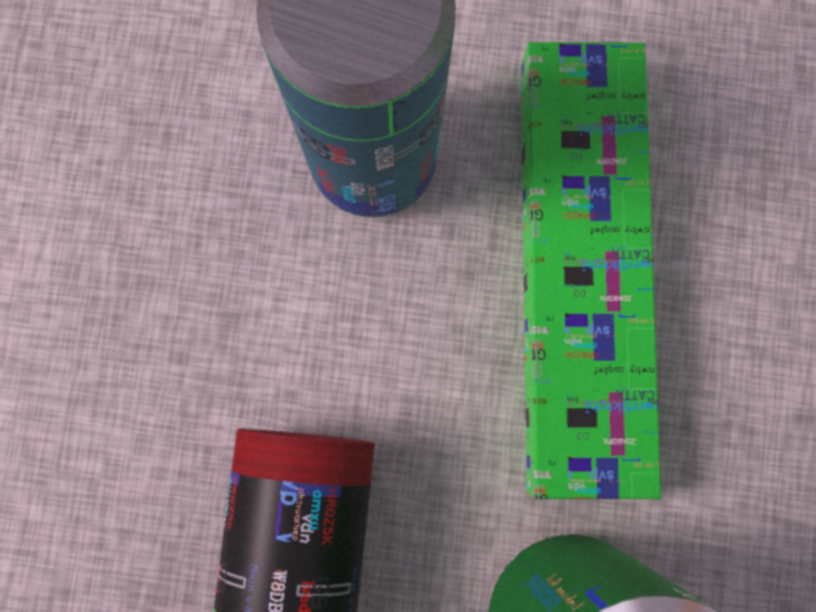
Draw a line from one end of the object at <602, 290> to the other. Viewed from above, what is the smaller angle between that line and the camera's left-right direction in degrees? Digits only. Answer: 90
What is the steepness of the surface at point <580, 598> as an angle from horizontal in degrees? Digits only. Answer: 90
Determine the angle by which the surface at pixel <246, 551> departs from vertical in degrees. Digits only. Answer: 59
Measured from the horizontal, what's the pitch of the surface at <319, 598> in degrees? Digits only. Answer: 31
